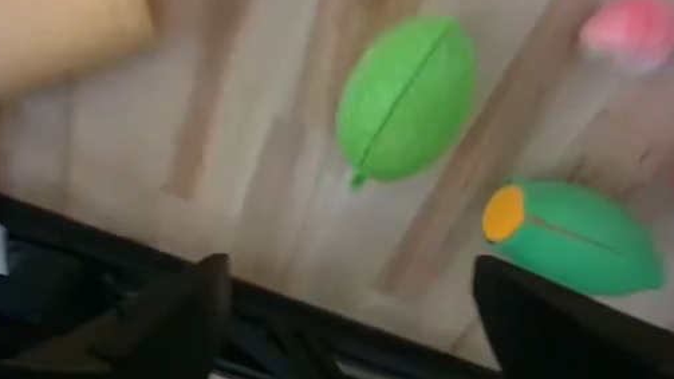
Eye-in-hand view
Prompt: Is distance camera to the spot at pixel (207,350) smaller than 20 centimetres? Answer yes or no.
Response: yes

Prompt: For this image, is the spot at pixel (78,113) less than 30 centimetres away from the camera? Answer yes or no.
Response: yes

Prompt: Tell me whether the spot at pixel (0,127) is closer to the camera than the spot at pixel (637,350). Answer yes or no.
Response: no

